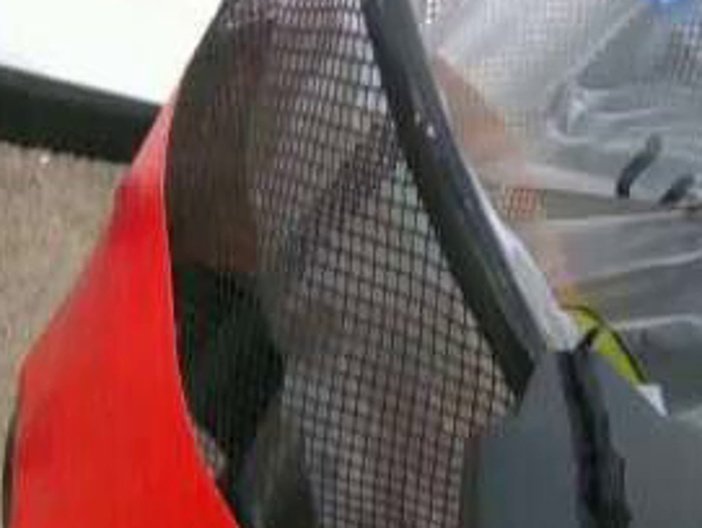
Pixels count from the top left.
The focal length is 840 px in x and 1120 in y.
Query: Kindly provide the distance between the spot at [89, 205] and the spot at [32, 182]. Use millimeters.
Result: 37 mm
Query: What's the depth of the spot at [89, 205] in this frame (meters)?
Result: 0.640 m
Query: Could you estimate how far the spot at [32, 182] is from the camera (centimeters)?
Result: 62.1 cm
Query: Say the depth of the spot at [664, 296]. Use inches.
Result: 12.4 in
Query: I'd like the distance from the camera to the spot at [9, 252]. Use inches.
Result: 23.3 in
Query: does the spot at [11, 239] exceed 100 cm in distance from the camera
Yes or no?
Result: No
